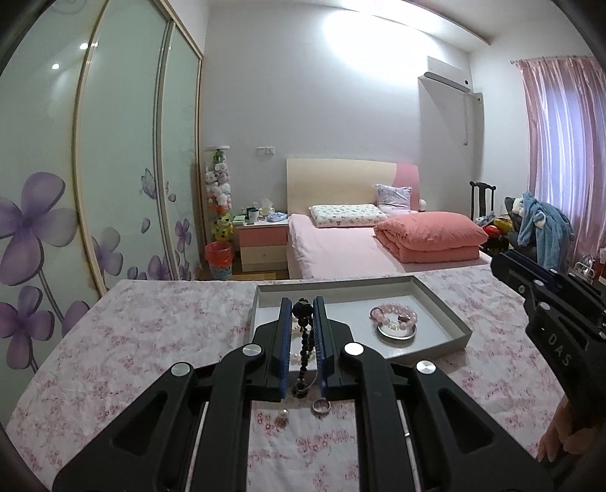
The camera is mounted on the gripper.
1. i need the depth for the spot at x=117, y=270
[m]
0.871 m
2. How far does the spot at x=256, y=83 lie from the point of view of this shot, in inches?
74.9 in
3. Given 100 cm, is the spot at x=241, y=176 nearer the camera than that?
no
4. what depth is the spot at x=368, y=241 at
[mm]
1670 mm
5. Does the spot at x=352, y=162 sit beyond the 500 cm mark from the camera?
no
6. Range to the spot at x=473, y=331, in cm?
31.3 cm
